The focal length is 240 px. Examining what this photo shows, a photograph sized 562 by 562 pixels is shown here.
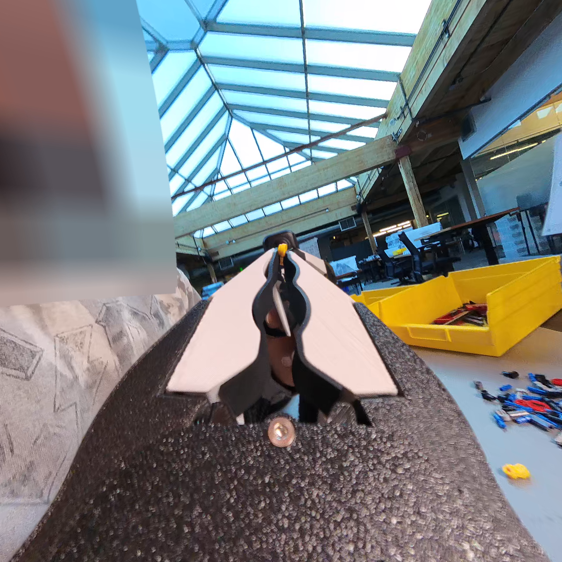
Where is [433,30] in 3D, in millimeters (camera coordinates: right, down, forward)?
(2178, -3587, 3377)

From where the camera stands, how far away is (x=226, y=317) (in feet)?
0.29

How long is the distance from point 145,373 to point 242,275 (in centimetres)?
5.7

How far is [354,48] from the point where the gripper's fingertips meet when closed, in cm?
595.5

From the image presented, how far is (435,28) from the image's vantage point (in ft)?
10.93

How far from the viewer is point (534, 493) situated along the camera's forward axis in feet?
0.58

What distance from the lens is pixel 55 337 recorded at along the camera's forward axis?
0.696ft

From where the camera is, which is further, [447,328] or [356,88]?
[356,88]

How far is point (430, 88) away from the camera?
374.2 centimetres

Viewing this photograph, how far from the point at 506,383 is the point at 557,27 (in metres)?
5.38

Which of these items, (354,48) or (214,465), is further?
(354,48)

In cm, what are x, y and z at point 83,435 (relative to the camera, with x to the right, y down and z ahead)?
(-16.8, 13.2, 20.1)

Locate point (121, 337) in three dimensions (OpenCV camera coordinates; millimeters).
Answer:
(-185, 65, 274)

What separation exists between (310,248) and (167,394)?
2.52m

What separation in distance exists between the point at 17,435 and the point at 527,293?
660 mm

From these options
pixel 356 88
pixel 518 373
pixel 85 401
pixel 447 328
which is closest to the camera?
pixel 85 401

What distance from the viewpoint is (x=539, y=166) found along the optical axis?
154.97 inches

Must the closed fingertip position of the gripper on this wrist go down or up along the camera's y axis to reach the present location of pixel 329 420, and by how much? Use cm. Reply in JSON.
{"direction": "down", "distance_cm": 4.9}

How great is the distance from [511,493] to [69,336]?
1.299 feet

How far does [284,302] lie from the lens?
0.807 ft

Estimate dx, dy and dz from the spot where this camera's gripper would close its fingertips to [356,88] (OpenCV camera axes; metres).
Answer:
(1.606, -4.049, 4.834)

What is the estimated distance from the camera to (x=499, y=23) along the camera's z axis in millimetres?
2978

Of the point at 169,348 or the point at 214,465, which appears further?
the point at 169,348

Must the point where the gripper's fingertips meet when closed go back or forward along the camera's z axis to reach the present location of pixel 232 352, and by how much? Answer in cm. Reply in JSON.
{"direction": "back", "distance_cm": 7.8}

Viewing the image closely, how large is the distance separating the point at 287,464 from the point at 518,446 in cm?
29.8

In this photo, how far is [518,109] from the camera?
12.224ft

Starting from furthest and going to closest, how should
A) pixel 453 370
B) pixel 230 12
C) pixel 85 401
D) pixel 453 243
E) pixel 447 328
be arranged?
pixel 230 12 → pixel 453 243 → pixel 447 328 → pixel 453 370 → pixel 85 401
